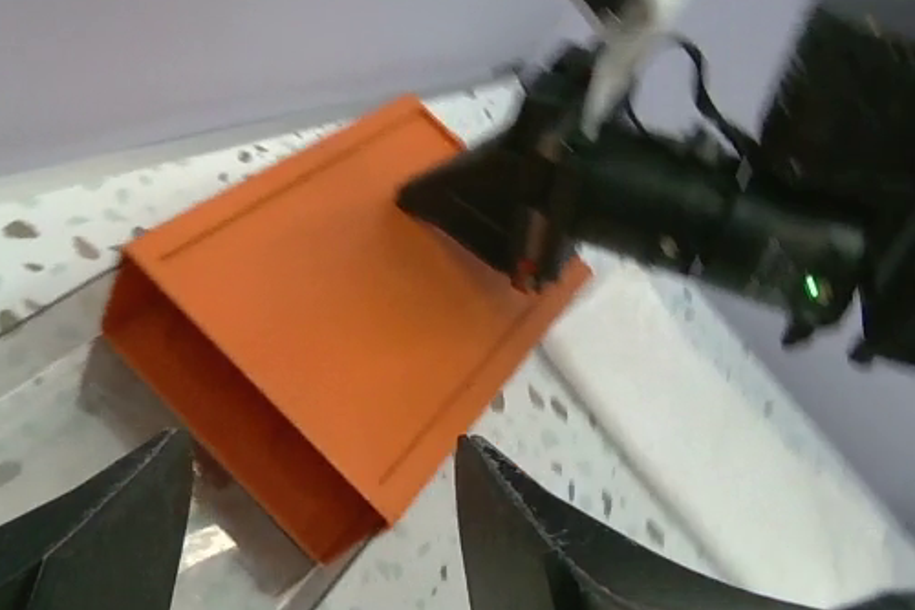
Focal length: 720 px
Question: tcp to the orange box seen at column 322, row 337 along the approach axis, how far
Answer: 13.2 centimeters ahead.

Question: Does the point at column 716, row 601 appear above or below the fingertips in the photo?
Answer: The point at column 716, row 601 appears below the fingertips in the photo.

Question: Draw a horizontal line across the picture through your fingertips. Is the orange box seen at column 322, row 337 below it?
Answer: No.

